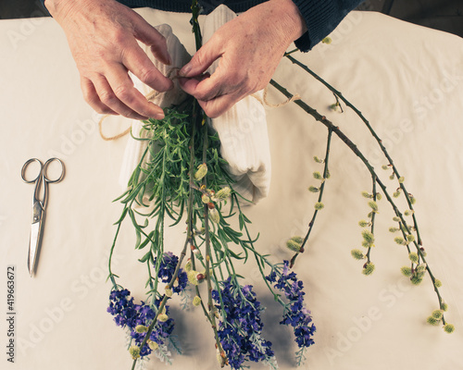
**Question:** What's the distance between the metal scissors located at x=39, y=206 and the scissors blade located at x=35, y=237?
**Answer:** Around 45 millimeters.

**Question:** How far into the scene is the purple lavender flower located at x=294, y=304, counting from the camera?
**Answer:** Around 512 millimeters.

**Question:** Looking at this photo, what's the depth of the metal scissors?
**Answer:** Around 620 millimeters.

